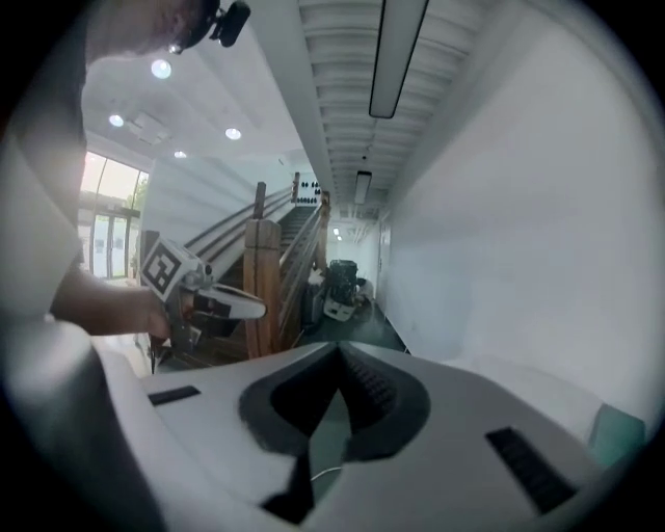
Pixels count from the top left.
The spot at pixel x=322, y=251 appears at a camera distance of 290 centimeters.
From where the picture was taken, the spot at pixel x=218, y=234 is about 205 centimeters away.
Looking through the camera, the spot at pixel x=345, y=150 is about 191 centimeters away.
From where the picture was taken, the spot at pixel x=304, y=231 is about 171 centimeters away.
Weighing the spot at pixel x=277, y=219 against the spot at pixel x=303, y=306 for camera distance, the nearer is the spot at pixel x=303, y=306.
